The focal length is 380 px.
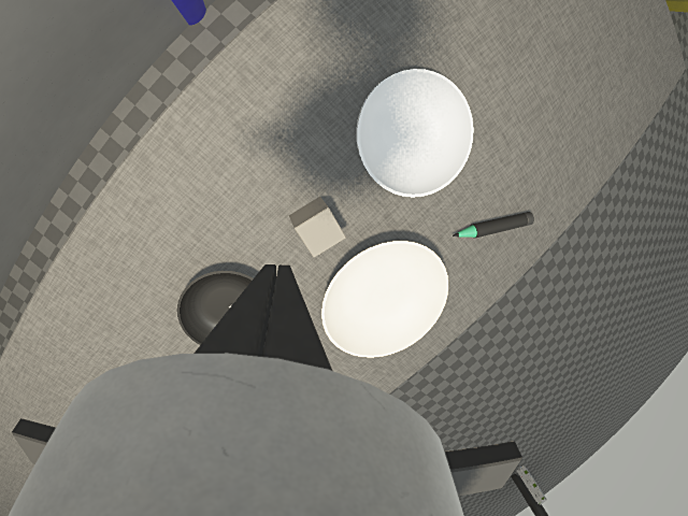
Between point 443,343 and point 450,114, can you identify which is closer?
point 450,114

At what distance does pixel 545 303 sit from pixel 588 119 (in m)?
1.438

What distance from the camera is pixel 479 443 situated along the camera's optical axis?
2.138 metres

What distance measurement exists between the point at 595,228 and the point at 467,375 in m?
0.963

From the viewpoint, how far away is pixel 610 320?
2.002m

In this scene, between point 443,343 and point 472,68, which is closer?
point 472,68

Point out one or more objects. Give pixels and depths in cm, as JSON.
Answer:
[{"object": "bowl", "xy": [209, 301], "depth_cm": 42.2}, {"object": "marker", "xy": [497, 225], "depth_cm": 47.4}, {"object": "block", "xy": [317, 227], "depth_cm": 38.0}]

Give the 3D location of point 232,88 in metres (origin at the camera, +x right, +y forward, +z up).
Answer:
(-0.106, 0.334, 0.167)

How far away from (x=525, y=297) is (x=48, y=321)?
1.742 meters

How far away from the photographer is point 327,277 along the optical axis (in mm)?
457

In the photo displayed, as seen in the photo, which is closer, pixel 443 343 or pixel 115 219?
pixel 115 219

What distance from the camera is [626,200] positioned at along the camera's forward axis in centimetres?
158.1

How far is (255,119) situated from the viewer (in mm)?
354

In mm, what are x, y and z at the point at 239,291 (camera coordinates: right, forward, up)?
(-122, 428, -40)

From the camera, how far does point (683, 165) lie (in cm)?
165.4

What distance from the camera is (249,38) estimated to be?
31.6 centimetres

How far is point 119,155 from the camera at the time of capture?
913 millimetres

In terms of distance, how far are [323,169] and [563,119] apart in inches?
14.10
